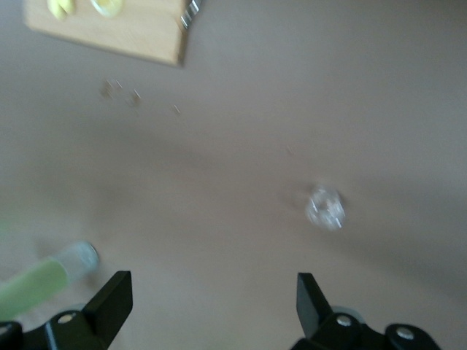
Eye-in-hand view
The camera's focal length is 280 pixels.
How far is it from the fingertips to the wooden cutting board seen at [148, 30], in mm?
443 mm from the fingertips.
